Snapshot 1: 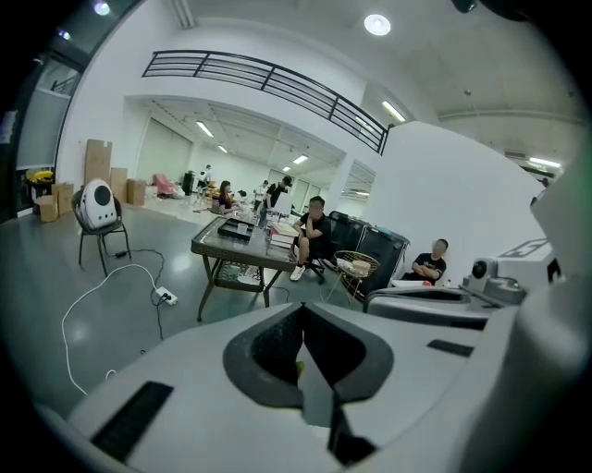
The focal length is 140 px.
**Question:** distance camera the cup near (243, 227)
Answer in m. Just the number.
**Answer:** 0.90

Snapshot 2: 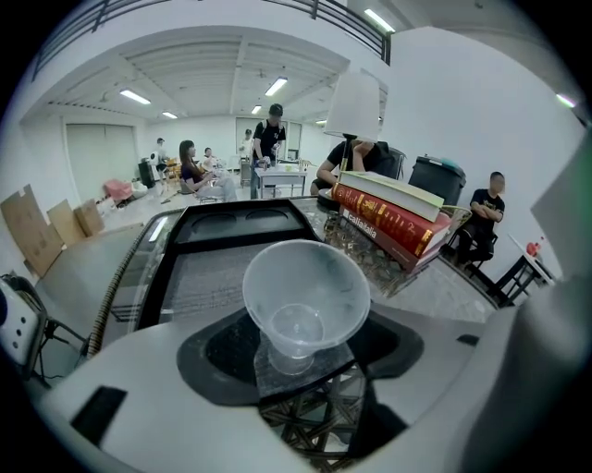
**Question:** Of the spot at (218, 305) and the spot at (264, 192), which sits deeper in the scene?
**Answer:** spot at (264, 192)

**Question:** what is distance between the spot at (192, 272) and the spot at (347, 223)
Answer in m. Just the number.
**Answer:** 0.34

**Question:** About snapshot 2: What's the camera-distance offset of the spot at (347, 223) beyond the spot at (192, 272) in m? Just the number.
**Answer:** 0.20

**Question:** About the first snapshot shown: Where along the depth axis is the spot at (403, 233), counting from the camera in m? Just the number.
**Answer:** 2.18

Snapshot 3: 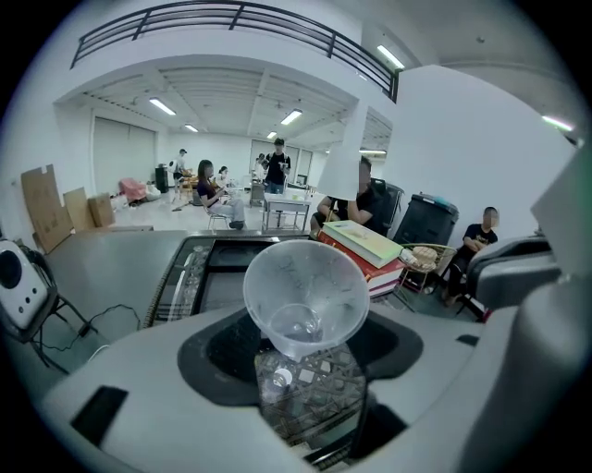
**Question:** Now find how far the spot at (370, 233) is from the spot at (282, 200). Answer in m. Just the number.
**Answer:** 1.73

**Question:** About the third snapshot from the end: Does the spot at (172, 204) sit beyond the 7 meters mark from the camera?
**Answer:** nope

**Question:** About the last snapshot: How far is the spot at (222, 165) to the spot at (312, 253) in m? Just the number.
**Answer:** 6.52

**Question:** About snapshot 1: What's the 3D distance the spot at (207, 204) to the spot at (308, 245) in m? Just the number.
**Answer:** 5.35

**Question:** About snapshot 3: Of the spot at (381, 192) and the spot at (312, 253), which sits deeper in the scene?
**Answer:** spot at (381, 192)

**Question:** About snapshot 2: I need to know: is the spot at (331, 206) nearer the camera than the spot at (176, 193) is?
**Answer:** yep

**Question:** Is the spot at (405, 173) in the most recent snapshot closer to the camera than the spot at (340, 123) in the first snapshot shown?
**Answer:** yep

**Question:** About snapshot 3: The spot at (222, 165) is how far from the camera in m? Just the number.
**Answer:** 4.96

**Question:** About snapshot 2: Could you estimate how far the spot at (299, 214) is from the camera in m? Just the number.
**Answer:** 0.26

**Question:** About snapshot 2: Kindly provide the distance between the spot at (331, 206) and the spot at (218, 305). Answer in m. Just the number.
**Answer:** 0.38

